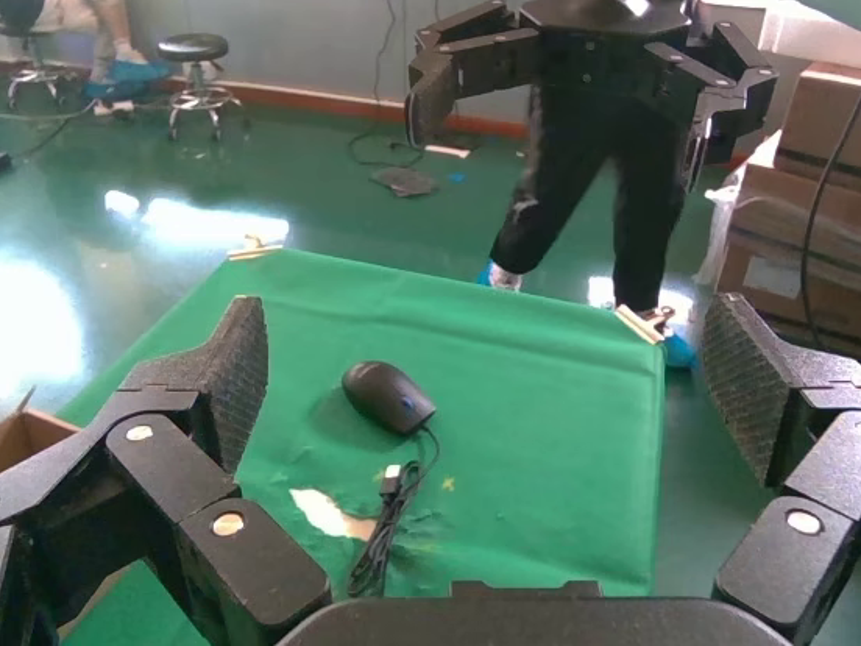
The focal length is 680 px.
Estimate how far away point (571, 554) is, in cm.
59.5
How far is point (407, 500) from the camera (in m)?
0.64
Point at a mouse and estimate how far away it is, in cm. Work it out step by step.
Position in the image: (387, 393)
Edges: (353, 366), (422, 428)
Size in pixels = √((422 − 353)² + (428 − 366)²) = 93 px
Actual size ≈ 10.1 cm
Distance from the camera = focal length × actual size ÷ size in pixels = 680 × 10.1 ÷ 93 = 73.8 cm
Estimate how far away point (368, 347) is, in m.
0.81
